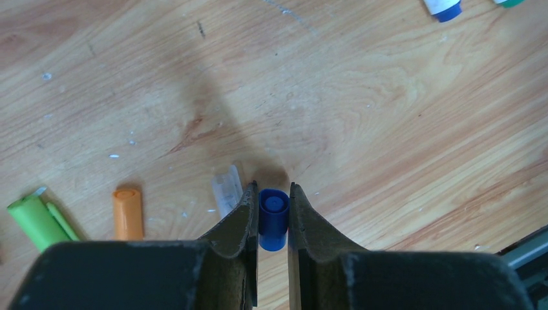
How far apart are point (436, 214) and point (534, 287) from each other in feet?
0.519

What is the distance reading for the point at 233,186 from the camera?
0.149 m

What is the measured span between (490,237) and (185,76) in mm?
250

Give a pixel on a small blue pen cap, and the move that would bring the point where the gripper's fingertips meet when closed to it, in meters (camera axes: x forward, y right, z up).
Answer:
(273, 223), offset (-0.024, -0.001, -0.012)

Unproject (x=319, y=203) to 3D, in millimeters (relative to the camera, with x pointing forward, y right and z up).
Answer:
(167, 24, -27)

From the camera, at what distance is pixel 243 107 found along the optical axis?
0.442 feet

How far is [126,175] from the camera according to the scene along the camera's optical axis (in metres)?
0.134

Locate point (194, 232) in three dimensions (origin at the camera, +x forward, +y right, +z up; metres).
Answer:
(0.154, -0.047, -0.041)

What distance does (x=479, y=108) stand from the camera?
0.552ft

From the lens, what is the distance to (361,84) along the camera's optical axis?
144 mm

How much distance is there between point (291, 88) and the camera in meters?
0.137

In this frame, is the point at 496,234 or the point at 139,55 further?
the point at 496,234

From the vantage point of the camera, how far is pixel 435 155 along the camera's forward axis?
0.570 ft

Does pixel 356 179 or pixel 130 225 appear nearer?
pixel 130 225

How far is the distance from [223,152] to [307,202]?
5.2cm

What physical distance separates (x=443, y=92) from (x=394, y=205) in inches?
2.94

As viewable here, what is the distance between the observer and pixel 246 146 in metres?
0.143

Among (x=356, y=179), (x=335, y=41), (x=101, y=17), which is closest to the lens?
(x=101, y=17)
